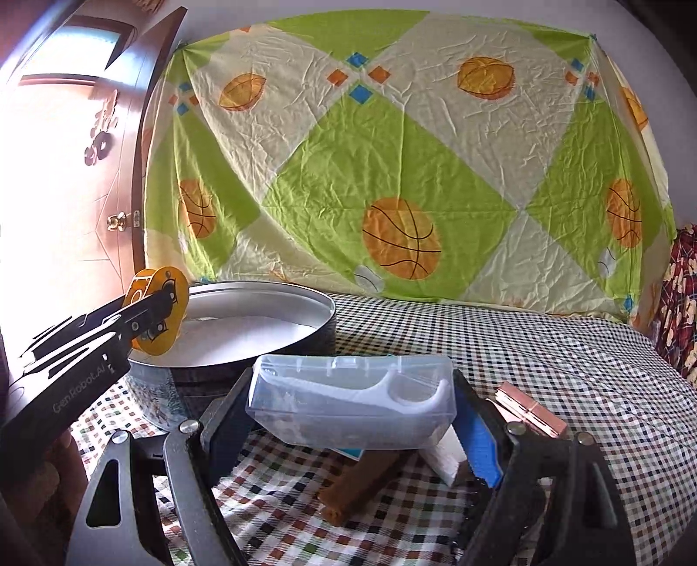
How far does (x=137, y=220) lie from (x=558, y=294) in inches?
45.94

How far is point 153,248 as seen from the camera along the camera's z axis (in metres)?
0.63

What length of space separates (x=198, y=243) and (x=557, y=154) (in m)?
0.86

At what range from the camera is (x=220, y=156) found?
21.54 inches

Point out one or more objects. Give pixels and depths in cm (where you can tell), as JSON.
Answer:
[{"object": "brown stick", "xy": [361, 488], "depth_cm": 12.3}, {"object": "white block", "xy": [440, 459], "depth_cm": 14.8}, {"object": "clear plastic box", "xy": [352, 402]}]

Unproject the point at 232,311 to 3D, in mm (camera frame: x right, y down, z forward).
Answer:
(-194, 18, 406)

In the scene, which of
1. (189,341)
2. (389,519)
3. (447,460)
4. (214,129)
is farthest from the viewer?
(214,129)

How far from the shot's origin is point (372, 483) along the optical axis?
5.06 inches

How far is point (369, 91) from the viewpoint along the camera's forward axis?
0.43 m

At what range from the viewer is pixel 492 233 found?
1.499 feet

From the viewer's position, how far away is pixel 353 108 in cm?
44.4

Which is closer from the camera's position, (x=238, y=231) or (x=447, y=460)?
(x=447, y=460)

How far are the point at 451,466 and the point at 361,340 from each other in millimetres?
247

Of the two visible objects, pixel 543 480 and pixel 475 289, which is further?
pixel 475 289

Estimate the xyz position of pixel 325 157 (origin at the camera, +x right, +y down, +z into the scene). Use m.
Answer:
(-0.053, -0.287, 0.486)

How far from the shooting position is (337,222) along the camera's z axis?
52.4cm

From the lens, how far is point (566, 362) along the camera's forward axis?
0.948 ft

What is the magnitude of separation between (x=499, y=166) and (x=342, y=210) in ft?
1.09
